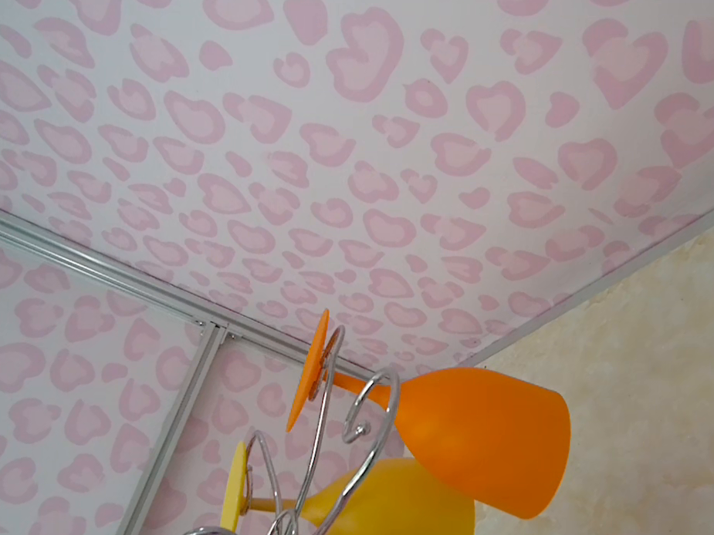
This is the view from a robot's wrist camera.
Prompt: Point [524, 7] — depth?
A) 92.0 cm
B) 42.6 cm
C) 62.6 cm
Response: B)

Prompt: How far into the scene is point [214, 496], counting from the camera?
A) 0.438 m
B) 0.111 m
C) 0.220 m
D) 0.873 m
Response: D)

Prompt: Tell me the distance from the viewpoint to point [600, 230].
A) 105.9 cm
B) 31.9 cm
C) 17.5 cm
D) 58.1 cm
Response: D)

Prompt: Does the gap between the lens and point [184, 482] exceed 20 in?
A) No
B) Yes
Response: B)

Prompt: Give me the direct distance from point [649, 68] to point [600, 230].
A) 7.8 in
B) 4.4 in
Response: A)

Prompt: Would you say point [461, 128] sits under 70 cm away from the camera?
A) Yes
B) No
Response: A)

